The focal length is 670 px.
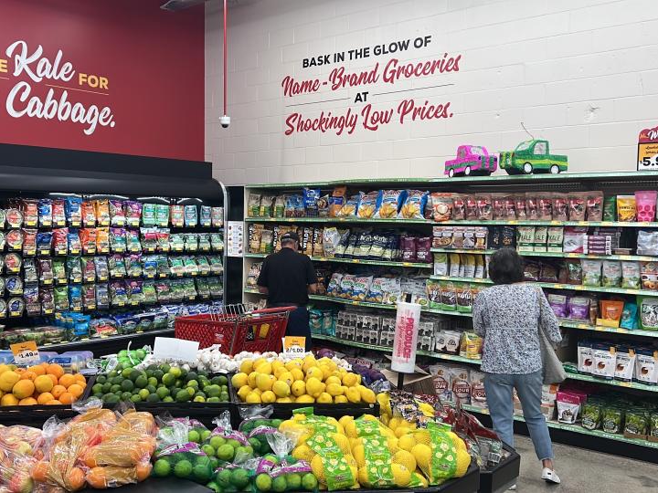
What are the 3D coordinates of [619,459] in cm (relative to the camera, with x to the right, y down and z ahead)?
(218, 161, 522)

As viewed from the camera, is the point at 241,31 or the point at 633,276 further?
the point at 241,31

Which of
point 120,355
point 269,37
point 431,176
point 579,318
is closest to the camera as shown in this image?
point 120,355

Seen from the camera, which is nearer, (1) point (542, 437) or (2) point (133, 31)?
(1) point (542, 437)

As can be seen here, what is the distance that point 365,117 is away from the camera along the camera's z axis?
7.33 m

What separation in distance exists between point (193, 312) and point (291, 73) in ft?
9.91

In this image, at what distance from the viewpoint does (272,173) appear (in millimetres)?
8100

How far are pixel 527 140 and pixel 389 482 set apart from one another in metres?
4.41

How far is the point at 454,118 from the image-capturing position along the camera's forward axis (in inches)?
263

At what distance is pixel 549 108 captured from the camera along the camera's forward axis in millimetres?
6087

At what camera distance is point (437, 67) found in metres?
6.81

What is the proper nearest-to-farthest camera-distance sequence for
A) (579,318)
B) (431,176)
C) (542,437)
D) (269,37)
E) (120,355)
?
(120,355) → (542,437) → (579,318) → (431,176) → (269,37)

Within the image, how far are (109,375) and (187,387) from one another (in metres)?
0.47

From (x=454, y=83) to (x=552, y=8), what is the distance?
109 centimetres

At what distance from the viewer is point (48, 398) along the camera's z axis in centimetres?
299

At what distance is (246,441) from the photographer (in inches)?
101

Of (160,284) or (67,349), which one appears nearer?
(67,349)

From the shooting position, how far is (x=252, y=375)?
330 cm

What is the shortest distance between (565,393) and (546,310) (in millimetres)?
1356

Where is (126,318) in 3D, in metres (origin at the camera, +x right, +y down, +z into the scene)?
(-2.09, 0.74, 6.86)

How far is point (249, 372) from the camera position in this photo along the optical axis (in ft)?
11.5

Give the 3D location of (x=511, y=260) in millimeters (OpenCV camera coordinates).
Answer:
(1189, 93, 4484)

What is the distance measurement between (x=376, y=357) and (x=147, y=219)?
2784mm
